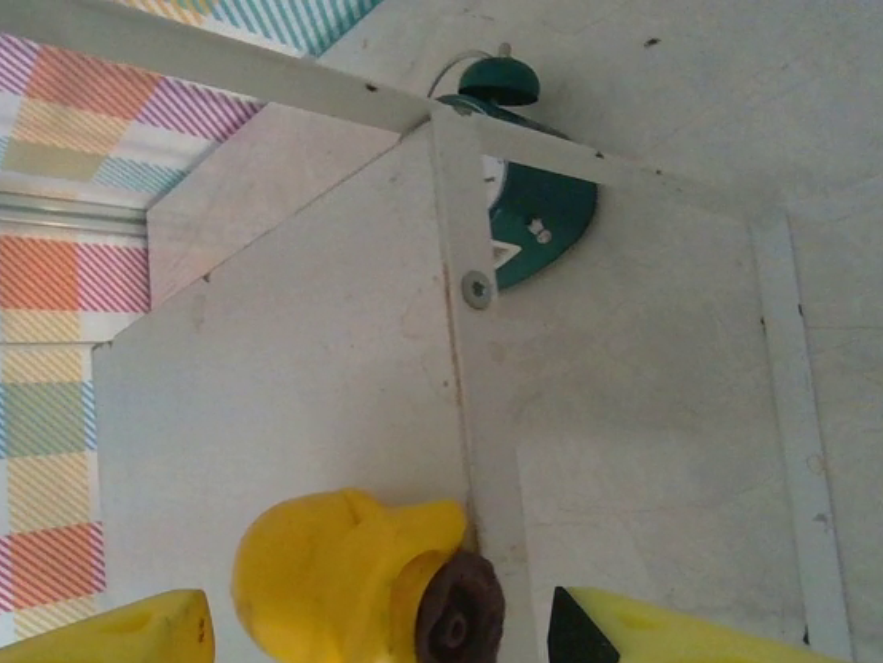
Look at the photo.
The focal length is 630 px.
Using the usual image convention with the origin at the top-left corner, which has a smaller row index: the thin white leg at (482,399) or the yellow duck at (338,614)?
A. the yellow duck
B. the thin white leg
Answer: B.
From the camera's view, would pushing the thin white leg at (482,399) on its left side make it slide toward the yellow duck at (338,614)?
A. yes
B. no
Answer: B.
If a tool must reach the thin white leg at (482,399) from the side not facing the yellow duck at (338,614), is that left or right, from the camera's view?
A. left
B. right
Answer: B.
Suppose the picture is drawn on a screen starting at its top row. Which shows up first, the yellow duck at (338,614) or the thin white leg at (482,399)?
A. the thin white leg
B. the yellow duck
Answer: A.
